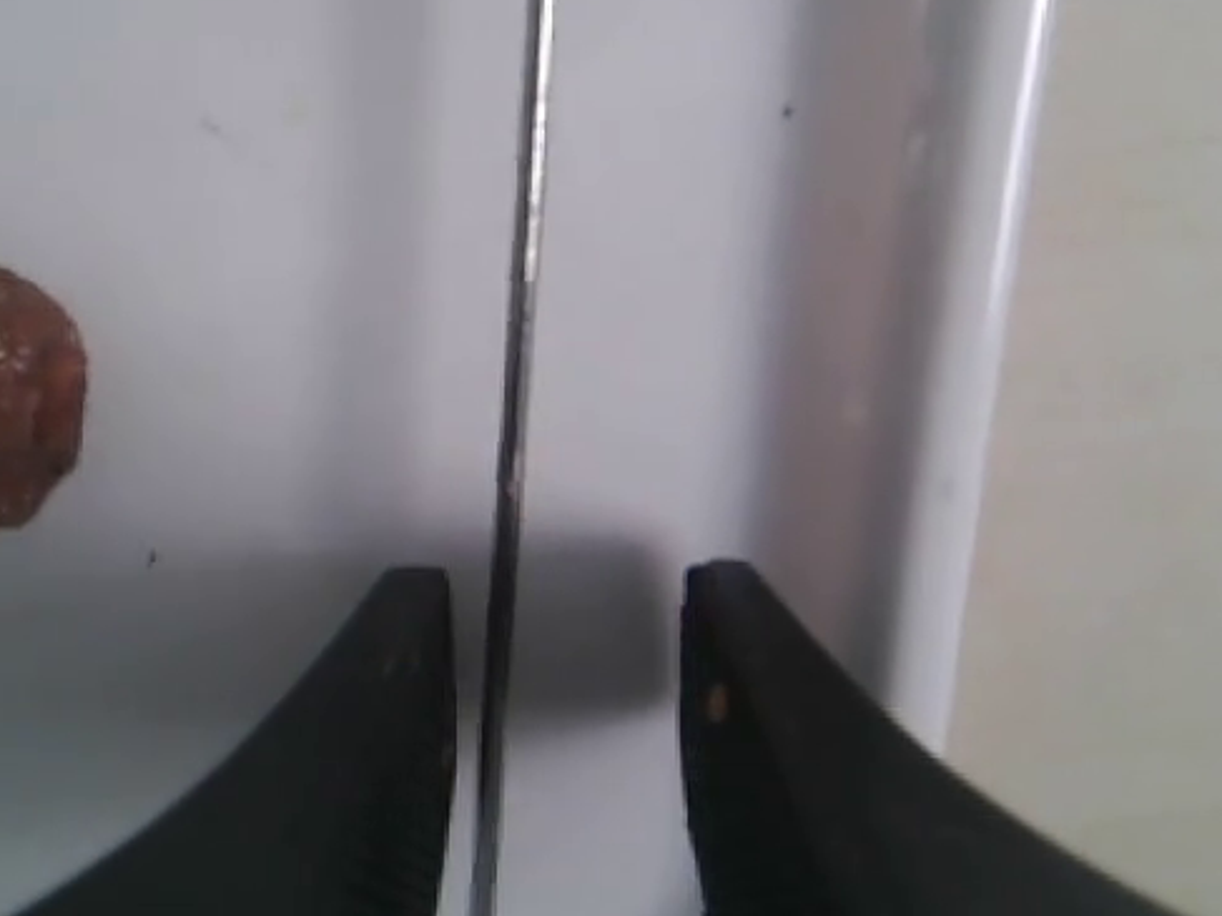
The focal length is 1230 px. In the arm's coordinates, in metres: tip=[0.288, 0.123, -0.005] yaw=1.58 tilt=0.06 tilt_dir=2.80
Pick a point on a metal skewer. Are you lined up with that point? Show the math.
Metal skewer: pixel (485, 794)
Going straight down, the gripper lands at: (568, 629)
Gap right in the picture: about -0.008 m
Gap up in the picture: about -0.019 m
Picture right, in the arm's axes = (cos(yaw), sin(yaw)) = (cos(1.58), sin(1.58)) = (-0.009, 1.000)
Picture up, in the arm's axes = (-sin(yaw), cos(yaw)) = (-1.000, -0.009)
Move = gap right * picture right + gap up * picture up = -0.008 * (-0.009, 1.000) + (-0.019) * (-1.000, -0.009) = (0.019, -0.008) m
New position = tip + move = (0.288, 0.123) + (0.019, -0.008) = (0.307, 0.115) m
Length of the move = sqrt(0.019^2 + (-0.008)^2) = 0.021 m
Lined up (within 0.02 m)? 0.021 >= 0.02, so no
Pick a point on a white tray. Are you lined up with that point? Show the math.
White tray: pixel (149, 33)
Going straight down, the gripper lands at: (568, 629)
Gap right in the picture: about -0.038 m
Gap up in the picture: about 0.057 m
Picture right, in the arm's axes = (cos(yaw), sin(yaw)) = (cos(1.58), sin(1.58)) = (-0.009, 1.000)
Picture up, in the arm's axes = (-sin(yaw), cos(yaw)) = (-1.000, -0.009)
Move = gap right * picture right + gap up * picture up = -0.038 * (-0.009, 1.000) + 0.057 * (-1.000, -0.009) = (-0.057, -0.039) m
New position = tip + move = (0.288, 0.123) + (-0.057, -0.039) = (0.231, 0.084) m
Length of the move = sqrt((-0.057)^2 + (-0.039)^2) = 0.069 m
Lined up (within 0.02 m)? 0.069 >= 0.02, so no
